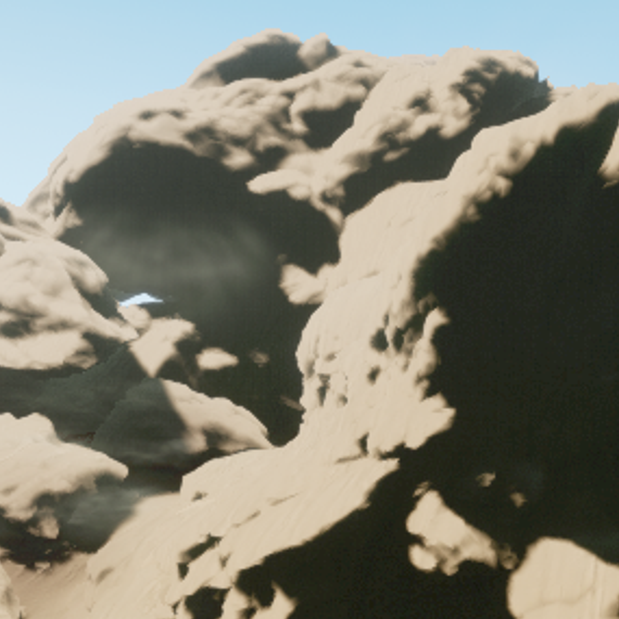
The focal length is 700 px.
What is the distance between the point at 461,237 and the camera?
40538mm

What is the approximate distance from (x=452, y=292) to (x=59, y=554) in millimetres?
43704

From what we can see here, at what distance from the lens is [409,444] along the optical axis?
39.4m

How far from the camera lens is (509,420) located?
135 ft

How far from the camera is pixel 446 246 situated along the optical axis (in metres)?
40.5

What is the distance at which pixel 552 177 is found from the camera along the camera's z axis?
3936 centimetres

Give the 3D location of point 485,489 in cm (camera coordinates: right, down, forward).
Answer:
(996, 1027, 3786)

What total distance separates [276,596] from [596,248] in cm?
2544

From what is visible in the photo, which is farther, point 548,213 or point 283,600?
point 548,213

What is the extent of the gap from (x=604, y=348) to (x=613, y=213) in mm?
8656

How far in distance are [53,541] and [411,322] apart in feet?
133

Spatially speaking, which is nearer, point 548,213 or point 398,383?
point 548,213

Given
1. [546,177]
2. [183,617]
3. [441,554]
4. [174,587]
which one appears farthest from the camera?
[174,587]

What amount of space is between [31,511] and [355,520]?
38.0 m

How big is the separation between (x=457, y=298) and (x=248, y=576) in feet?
66.9

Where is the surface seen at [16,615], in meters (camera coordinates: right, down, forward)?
(-21.27, 22.47, 49.43)

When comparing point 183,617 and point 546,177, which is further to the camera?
point 183,617

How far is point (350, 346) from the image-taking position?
55.5 meters

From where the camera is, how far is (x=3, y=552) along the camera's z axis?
60028 millimetres

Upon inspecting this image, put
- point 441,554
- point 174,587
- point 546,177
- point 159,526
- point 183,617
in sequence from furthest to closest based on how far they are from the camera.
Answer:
1. point 159,526
2. point 174,587
3. point 183,617
4. point 546,177
5. point 441,554

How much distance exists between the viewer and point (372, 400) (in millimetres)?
46993

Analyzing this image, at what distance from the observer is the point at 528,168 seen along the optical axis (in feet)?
128

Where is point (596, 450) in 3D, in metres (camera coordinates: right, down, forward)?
(17.56, 8.74, 41.00)
